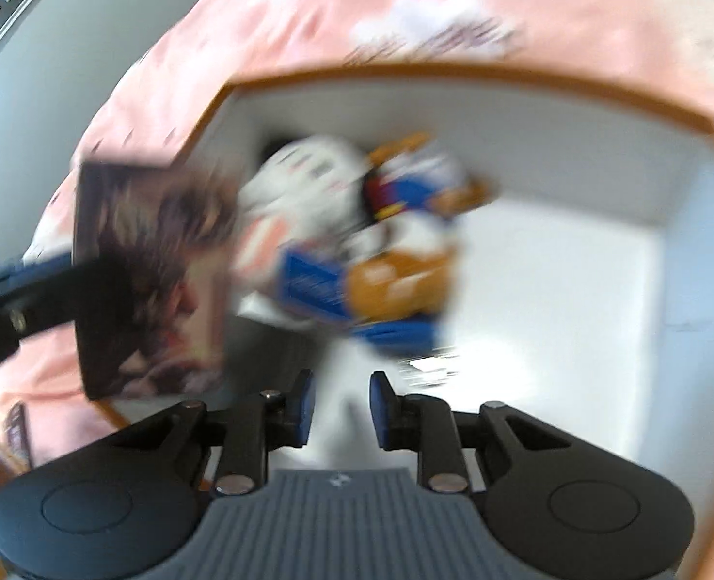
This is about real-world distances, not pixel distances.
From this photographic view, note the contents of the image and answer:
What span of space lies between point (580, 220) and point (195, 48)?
509mm

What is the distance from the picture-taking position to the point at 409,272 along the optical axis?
188mm

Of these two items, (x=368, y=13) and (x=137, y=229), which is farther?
(x=368, y=13)

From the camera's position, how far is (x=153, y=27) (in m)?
0.963

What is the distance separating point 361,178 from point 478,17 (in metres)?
0.158

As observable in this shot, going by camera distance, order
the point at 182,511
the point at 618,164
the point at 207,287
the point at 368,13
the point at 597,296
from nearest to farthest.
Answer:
1. the point at 182,511
2. the point at 207,287
3. the point at 618,164
4. the point at 597,296
5. the point at 368,13

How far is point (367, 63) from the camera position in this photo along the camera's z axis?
0.534 feet

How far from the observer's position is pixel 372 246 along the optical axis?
19.7 centimetres

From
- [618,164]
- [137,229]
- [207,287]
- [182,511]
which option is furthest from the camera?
[618,164]

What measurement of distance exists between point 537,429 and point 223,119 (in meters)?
0.241

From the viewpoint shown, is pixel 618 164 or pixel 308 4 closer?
pixel 618 164

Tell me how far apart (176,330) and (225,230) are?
0.131ft

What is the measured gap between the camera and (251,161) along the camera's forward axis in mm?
249

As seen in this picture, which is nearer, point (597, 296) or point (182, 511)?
point (182, 511)

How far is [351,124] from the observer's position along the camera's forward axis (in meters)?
0.212

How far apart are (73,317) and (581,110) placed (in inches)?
8.81

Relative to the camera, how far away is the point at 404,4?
0.802 ft

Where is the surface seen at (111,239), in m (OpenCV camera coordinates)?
(-0.076, -0.016, 0.093)

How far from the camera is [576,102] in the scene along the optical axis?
0.133 metres

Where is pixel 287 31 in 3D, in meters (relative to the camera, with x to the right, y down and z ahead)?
(-0.069, -0.270, 0.304)

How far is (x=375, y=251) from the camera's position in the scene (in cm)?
19.5

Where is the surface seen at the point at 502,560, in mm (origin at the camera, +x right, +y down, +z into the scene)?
(21, 39, 38)

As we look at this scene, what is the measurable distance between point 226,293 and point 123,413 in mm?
104
